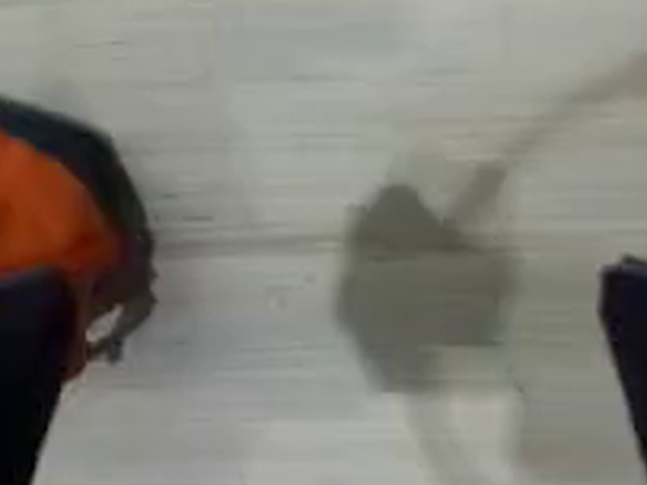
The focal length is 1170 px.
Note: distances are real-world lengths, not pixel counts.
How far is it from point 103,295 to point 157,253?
0.077 ft

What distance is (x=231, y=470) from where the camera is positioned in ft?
1.333

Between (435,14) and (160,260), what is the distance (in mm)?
126

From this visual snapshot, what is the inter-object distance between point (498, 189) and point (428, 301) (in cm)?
4.4

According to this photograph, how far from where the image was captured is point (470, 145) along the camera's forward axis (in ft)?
1.251

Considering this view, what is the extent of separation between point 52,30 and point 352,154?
0.381 ft

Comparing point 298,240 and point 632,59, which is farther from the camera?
point 298,240

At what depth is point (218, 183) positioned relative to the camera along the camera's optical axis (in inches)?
15.78

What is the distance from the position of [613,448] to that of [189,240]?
0.516 feet

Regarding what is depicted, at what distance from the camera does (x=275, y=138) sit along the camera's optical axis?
0.395 m

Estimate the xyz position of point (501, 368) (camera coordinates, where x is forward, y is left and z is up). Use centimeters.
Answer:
(38.4, -5.8, -4.1)

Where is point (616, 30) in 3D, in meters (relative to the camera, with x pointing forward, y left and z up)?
(0.369, -0.093, 0.068)

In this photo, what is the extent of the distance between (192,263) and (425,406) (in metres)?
0.094

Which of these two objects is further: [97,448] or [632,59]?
[97,448]

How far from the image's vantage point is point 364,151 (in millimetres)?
389

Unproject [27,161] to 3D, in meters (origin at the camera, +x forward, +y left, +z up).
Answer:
(0.378, 0.096, 0.027)

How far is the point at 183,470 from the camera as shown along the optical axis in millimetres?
410

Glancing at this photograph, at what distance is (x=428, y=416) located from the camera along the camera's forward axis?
0.390 m

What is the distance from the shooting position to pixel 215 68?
398 mm

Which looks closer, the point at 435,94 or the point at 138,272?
the point at 435,94

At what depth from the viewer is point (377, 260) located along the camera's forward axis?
39.1cm
